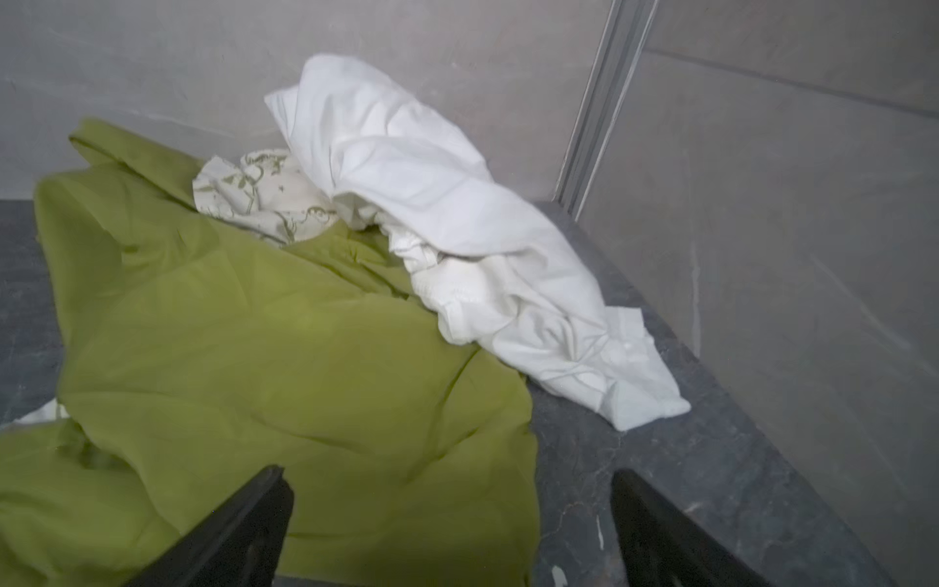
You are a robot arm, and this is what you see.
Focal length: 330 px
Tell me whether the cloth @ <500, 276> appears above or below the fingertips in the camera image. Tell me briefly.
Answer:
The cloth @ <500, 276> appears above the fingertips in the camera image.
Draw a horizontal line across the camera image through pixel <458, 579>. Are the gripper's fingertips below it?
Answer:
No.
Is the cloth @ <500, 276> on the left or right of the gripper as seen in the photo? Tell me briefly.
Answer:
Right, judging by the image.
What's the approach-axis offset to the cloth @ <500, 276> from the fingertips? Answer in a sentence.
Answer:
I'd say 12 cm.
